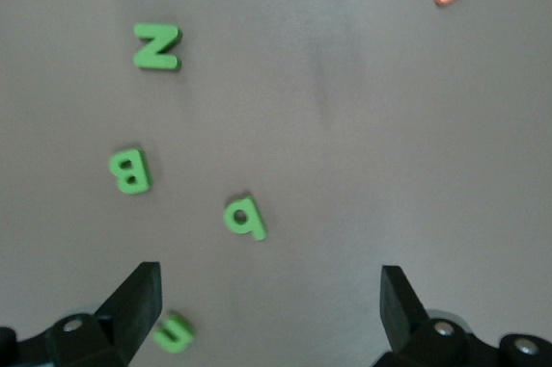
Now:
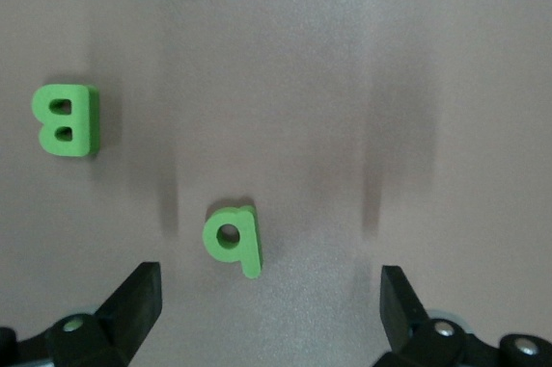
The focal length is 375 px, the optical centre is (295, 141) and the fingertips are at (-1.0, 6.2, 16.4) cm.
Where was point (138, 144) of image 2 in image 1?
[174, 175]
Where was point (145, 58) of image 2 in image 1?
[165, 124]
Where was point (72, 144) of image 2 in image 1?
[137, 185]
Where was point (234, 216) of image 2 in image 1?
[241, 203]
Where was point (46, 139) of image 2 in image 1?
[122, 185]
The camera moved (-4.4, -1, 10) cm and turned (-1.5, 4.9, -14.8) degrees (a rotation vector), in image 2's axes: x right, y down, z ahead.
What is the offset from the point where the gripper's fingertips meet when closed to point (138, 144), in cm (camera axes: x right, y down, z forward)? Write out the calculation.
Same point in image 1: (174, 175)
Lens distortion: small
Without the rotation = (174, 175) rotated by (1.5, -4.9, 14.8) degrees = (134, 129)
Parallax in y = 129 − 144 = -15 px
Pixels from centre = 129 − 141 = -12 px
Depth = (focal length × move down − pixels from centre × move ahead) / parallax = (375 × (-1) − (-12) × 10) / (-15) = (-375 − (-120)) / (-15) = -255 / (-15) = 17.0 cm
Right of the camera = (x − centre x) × depth / focal length = (138 − 295) × 17.0 / 375 = -7.1 cm
Down from the camera = (y − centre y) × depth / focal length = (144 − 141) × 17.0 / 375 = 0.1 cm
Offset = (right, down, depth) − fingertips = (-7.1, 0.1, 17.0) − (-1.0, 6.2, 16.4) = (-6.1, -6.1, 0.6) cm
Between the fingers? no
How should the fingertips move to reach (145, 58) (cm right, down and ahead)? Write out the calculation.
Same point in image 1: (165, 124)
Lens distortion: small
Without the rotation = (165, 124) rotated by (1.5, -4.9, 14.8) degrees = (138, 75)
Parallax in y = 75 − 58 = 17 px
Pixels from centre = 75 − 141 = -66 px
Depth = (focal length × move down − pixels from centre × move ahead) / parallax = (375 × (-1) − (-66) × 10) / 17 = (-375 − (-660)) / 17 = 285 / 17 = 16.8 cm
Right of the camera = (x − centre x) × depth / focal length = (145 − 295) × 16.8 / 375 = -6.7 cm
Down from the camera = (y − centre y) × depth / focal length = (58 − 141) × 16.8 / 375 = -3.7 cm
Offset = (right, down, depth) − fingertips = (-6.7, -3.7, 16.8) − (-1.0, 6.2, 16.4) = (-5.7, -9.9, 0.4) cm
Between the fingers? no
